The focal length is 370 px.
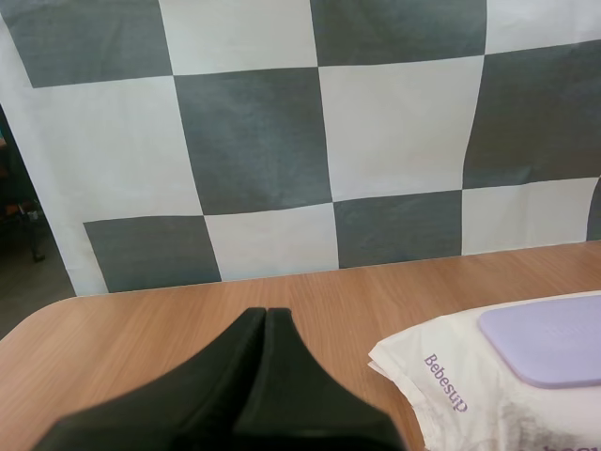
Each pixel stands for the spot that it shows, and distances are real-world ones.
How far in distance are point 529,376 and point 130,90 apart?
42.1cm

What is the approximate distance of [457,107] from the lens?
0.371 m

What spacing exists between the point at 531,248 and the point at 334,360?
0.299 meters

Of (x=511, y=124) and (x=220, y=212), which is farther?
(x=220, y=212)

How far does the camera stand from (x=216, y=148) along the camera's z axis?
404 mm

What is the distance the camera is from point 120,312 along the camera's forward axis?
44.7 cm

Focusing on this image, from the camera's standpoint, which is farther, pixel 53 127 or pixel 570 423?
pixel 53 127

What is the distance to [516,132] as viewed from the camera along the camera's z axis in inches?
15.14

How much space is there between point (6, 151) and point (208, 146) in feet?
8.838

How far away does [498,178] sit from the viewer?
1.379ft

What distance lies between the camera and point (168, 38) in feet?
1.174

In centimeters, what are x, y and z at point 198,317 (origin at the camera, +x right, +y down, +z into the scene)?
(-12.5, 10.6, 42.0)

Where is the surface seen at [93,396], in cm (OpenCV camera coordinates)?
(-19.4, 15.7, 32.9)

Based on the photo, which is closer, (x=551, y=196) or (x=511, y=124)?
(x=511, y=124)

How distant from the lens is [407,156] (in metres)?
0.409

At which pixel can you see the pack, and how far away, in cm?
(488, 376), 21.1 cm

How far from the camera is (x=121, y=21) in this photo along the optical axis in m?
0.352

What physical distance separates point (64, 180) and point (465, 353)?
1.487 ft
